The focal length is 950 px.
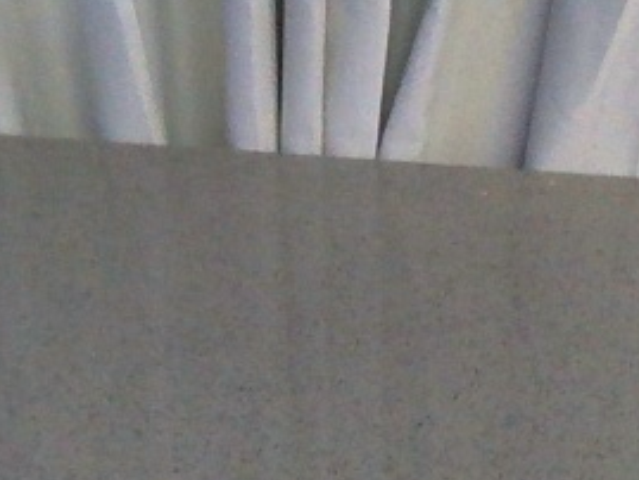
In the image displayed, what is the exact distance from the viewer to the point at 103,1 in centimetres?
66.9

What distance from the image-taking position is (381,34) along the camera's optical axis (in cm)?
62.2

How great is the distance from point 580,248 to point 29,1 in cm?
43.3

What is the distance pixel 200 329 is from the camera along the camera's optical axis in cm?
51.9

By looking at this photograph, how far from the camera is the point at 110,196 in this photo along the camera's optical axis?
0.662 m

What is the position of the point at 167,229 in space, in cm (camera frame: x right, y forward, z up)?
(-10.0, 61.8, 0.7)

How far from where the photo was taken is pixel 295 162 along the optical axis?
69.7cm

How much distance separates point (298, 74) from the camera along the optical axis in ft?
2.145

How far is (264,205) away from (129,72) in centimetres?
15.6

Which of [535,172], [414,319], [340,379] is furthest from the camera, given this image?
[535,172]

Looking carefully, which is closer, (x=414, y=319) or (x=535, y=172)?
(x=414, y=319)

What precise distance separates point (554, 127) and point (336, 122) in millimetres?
151

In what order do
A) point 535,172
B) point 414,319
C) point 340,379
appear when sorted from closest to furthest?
point 340,379, point 414,319, point 535,172

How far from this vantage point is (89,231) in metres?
0.617

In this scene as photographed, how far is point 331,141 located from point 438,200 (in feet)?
0.319

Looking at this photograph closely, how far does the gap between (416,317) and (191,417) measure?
140 millimetres

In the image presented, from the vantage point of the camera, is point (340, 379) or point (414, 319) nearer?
point (340, 379)

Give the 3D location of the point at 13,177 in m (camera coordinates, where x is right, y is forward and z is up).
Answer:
(-0.225, 0.690, 0.046)

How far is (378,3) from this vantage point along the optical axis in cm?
60.9

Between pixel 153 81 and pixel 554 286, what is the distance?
34.1cm

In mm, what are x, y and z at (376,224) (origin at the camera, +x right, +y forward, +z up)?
(36, 615, 10)

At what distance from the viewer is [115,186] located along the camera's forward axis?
2.207 ft

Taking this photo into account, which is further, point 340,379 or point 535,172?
point 535,172
